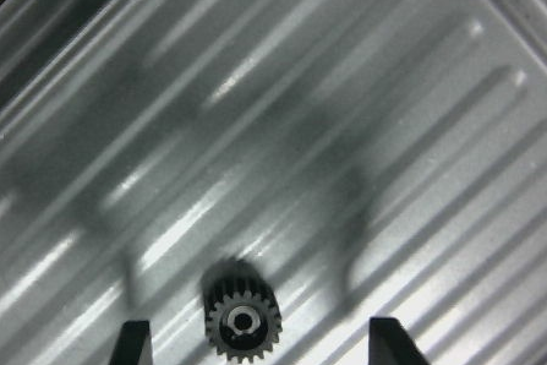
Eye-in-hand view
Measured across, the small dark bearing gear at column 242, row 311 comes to 21 mm.
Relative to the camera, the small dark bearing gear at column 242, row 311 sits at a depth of 161 mm.
